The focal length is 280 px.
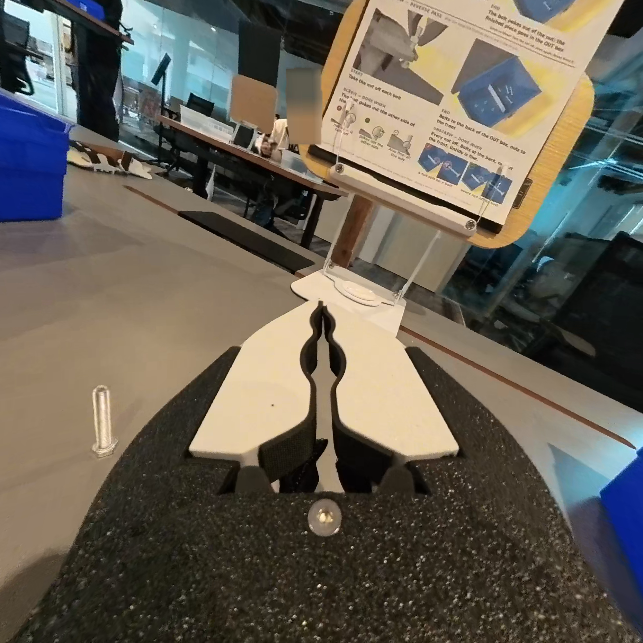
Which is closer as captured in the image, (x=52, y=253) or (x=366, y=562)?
(x=366, y=562)

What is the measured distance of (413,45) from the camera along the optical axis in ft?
1.20

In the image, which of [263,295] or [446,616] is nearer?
[446,616]

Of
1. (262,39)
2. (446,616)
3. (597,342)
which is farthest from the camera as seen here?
(262,39)

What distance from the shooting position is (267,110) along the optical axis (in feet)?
5.56

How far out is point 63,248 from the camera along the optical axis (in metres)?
0.29

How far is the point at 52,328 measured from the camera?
0.20 metres

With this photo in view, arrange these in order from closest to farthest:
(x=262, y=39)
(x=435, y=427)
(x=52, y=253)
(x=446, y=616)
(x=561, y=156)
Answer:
(x=446, y=616), (x=435, y=427), (x=52, y=253), (x=561, y=156), (x=262, y=39)

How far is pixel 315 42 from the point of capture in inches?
140.85

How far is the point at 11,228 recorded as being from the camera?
28.5cm

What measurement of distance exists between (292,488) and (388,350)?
11.7cm

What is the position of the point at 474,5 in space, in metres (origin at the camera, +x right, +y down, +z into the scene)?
(0.191, -0.393, 0.351)

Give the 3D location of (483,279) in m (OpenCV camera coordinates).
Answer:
(2.199, -0.559, 3.761)

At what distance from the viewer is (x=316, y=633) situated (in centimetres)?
3.6

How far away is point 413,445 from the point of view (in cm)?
6.3

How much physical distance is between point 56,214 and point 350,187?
0.36 metres

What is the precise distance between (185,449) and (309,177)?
1.98 metres

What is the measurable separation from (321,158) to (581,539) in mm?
479

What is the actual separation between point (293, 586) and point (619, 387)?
1.25 metres

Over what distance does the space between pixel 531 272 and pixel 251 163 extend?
3.50 metres

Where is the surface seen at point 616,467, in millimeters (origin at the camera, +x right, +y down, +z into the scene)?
(333, 165, 307)

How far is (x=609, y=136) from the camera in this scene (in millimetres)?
3054

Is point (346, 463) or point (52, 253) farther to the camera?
point (52, 253)
